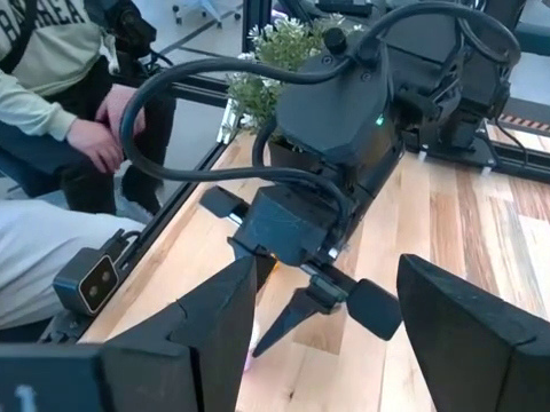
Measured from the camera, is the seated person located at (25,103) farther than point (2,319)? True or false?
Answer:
true
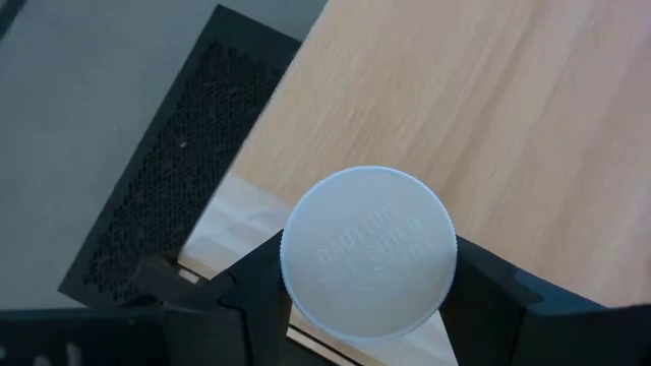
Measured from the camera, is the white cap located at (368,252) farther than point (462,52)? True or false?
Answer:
false
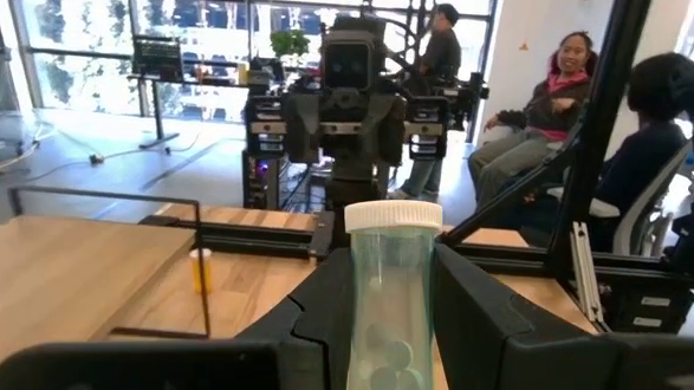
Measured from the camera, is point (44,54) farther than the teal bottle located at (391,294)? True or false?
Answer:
true
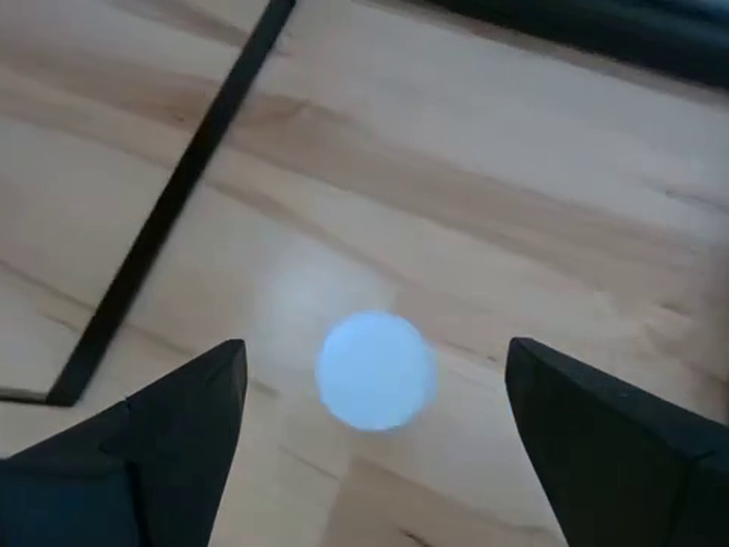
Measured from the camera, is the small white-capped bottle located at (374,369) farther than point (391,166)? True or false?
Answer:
false
